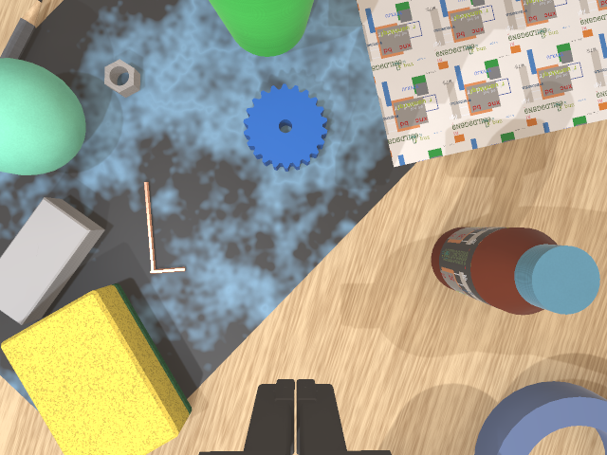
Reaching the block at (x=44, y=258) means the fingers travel 16.0 cm left, 5.0 cm up and 8.9 cm forward.
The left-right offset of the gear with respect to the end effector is 1.0 cm left.
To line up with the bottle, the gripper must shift right.
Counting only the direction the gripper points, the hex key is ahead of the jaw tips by 10.6 cm.
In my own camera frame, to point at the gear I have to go up.
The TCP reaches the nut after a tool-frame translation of 12.2 cm left, 17.5 cm up and 10.6 cm forward.
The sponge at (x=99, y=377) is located 14.3 cm from the end effector's fingertips.
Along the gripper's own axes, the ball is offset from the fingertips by 14.0 cm left, 12.9 cm up and 5.5 cm forward.
